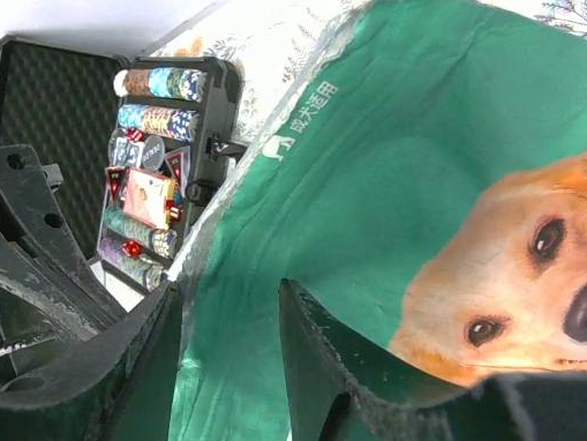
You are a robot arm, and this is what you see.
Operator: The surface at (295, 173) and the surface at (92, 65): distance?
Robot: 73 centimeters.
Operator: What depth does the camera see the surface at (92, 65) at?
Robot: 74 centimeters.
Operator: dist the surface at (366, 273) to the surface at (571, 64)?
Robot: 7 centimeters.
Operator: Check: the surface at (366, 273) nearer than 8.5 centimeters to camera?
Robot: Nope.
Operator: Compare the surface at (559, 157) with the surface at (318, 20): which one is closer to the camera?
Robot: The surface at (559, 157).
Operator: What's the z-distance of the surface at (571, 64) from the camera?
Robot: 13 centimeters.
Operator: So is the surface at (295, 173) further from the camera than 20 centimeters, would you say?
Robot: Nope.
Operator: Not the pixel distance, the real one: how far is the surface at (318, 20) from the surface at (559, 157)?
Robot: 48 centimeters.
